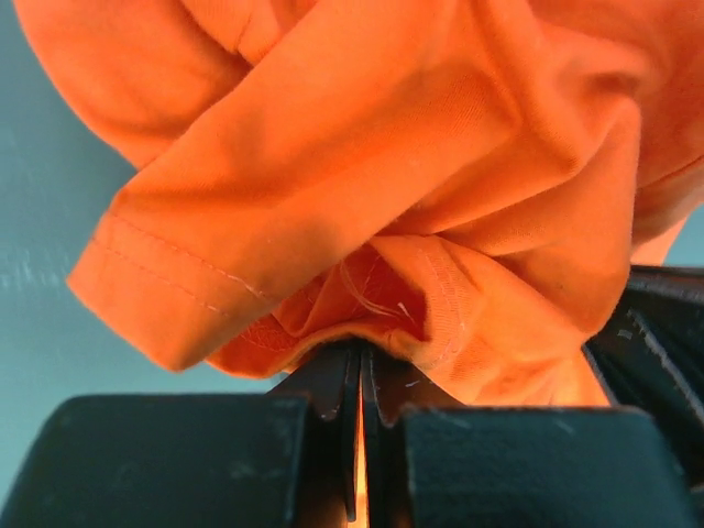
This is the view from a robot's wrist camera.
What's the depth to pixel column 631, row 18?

About 4.0 in.

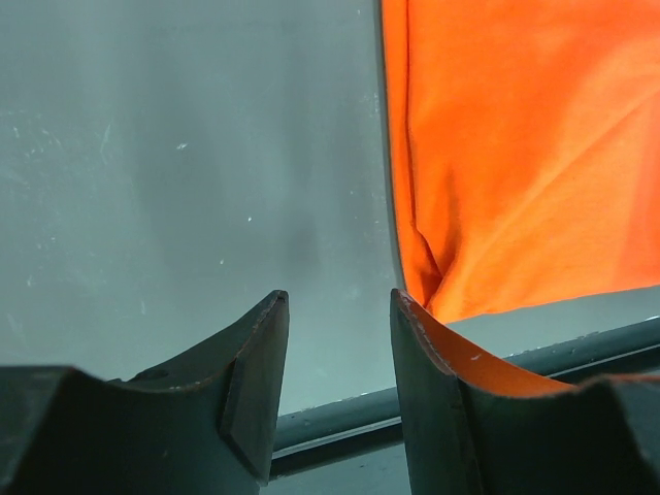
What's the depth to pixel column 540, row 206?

About 7.3 in.

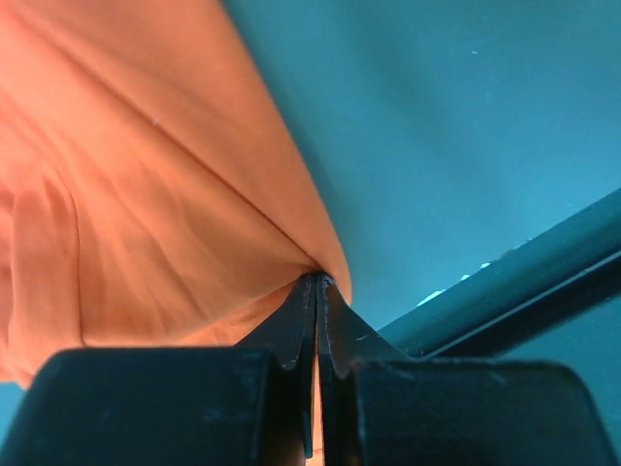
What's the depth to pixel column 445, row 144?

About 4.7 in.

